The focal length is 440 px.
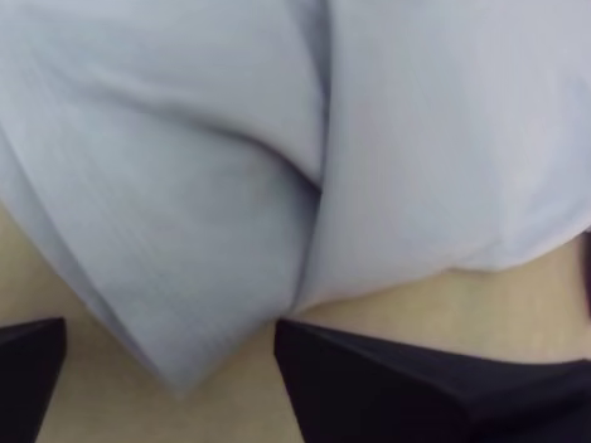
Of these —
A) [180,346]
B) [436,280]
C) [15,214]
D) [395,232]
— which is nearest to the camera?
[15,214]

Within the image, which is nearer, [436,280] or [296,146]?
[296,146]

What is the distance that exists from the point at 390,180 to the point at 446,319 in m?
0.07

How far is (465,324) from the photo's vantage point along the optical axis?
0.627 ft

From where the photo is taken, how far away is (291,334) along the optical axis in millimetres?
103

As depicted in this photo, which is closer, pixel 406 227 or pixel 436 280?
pixel 406 227

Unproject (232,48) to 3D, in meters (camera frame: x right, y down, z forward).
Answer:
(-0.018, -0.056, 0.131)

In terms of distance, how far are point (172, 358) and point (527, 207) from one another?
194mm

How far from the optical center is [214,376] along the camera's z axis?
13.1 cm

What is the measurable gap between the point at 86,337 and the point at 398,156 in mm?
124

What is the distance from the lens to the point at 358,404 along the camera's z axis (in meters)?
0.07

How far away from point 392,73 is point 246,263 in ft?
0.32

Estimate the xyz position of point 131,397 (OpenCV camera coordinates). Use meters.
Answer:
(-0.047, 0.054, 0.117)

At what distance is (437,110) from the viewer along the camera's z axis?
7.14 inches

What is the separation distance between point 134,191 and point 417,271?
110mm

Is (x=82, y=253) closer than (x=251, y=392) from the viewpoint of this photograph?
Yes

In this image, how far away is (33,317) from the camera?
0.342 ft

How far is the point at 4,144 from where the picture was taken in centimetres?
10.1

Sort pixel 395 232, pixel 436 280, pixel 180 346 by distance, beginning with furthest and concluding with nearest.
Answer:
pixel 436 280, pixel 395 232, pixel 180 346

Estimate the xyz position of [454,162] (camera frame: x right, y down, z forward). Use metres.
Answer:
(0.071, -0.025, 0.182)

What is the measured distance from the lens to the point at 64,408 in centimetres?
10.7

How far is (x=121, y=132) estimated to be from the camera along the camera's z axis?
0.12 metres

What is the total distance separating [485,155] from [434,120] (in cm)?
4.0
